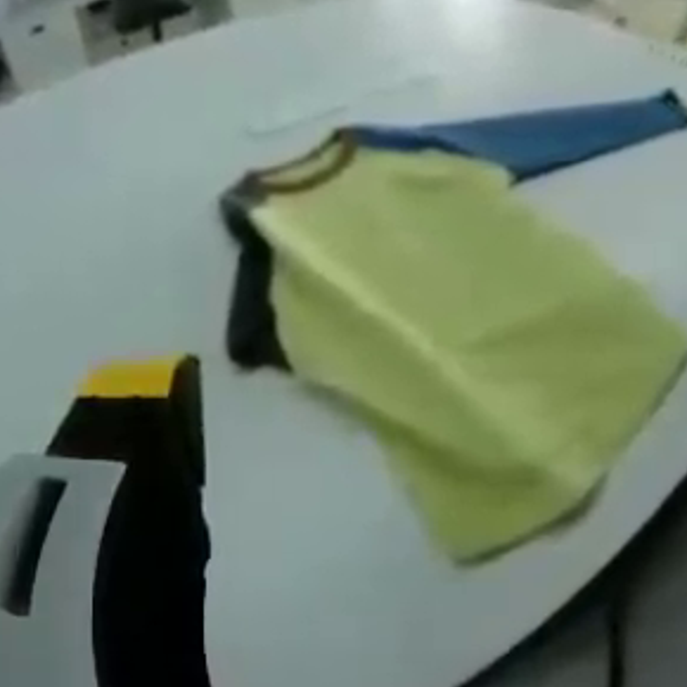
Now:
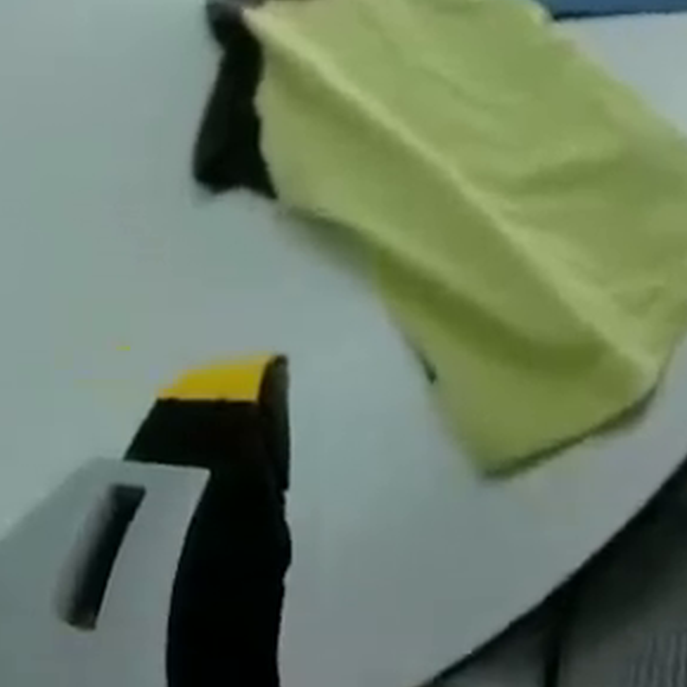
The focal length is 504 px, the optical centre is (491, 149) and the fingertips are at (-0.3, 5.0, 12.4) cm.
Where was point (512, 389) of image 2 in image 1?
[475, 504]
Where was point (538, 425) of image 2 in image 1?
[495, 529]
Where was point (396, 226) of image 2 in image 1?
[382, 389]
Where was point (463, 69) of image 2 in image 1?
[435, 247]
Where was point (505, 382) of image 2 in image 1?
[469, 500]
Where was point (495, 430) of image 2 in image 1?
[462, 534]
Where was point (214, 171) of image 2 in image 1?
[245, 352]
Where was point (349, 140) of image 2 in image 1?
[342, 322]
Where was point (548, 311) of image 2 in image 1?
[499, 448]
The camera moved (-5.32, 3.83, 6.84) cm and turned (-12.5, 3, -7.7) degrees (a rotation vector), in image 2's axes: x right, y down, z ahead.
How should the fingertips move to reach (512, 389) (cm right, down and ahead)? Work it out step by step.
Same point in image 1: (475, 504)
Lens distortion: too large to triangulate
Depth by eye ≈ 19.2 cm
Right of the camera ≈ 0.9 cm
Down from the camera ≈ 10.0 cm
Offset = (right, down, depth) - fingertips = (0.9, 10.0, 19.2) - (-0.3, 5.0, 12.4) = (1.2, 5.0, 6.8) cm
Is that point where the fingertips would close? no
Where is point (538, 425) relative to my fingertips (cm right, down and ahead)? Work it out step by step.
Same point in image 1: (495, 529)
Lens distortion: too large to triangulate
Depth by eye ≈ 18.2 cm
Right of the camera ≈ 1.9 cm
Down from the camera ≈ 11.2 cm
Offset = (right, down, depth) - fingertips = (1.9, 11.2, 18.2) - (-0.3, 5.0, 12.4) = (2.2, 6.2, 5.8) cm
Is that point where the fingertips would close? no
